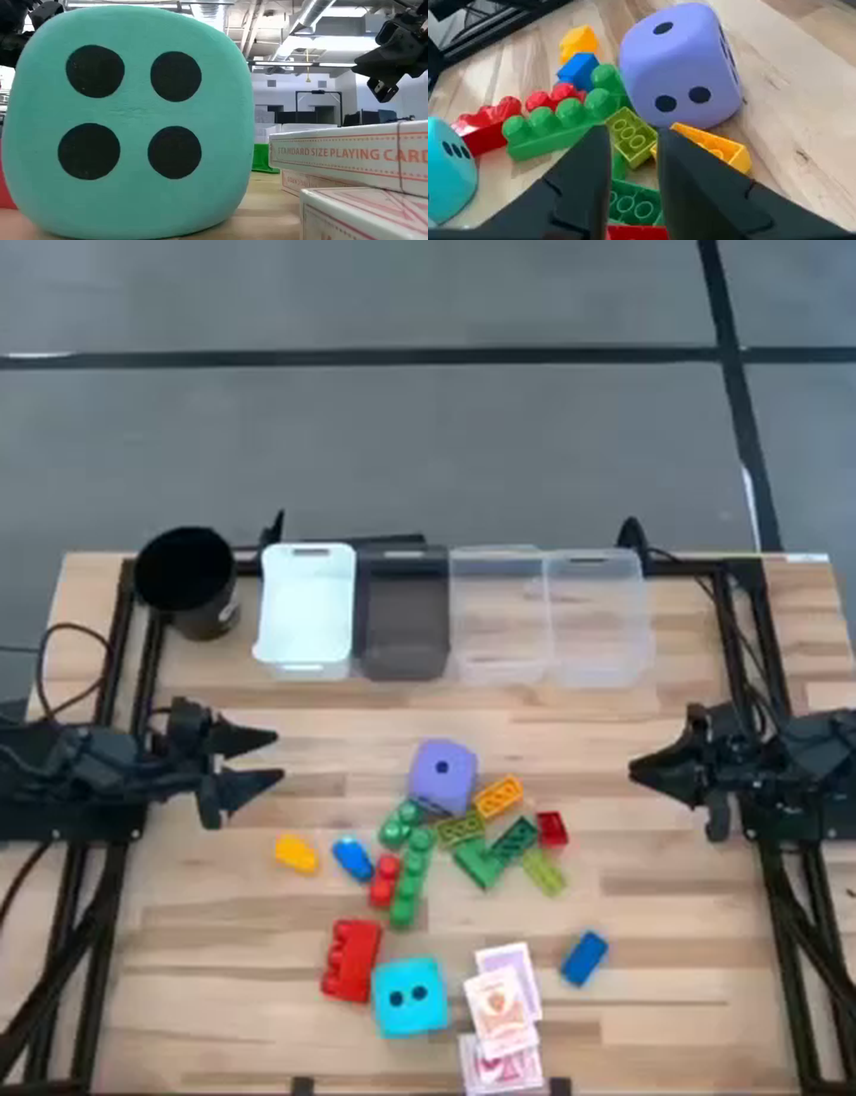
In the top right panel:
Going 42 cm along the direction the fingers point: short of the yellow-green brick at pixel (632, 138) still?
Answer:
Nope
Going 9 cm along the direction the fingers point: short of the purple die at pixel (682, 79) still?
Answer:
Yep
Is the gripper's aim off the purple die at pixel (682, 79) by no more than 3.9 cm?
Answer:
Nope
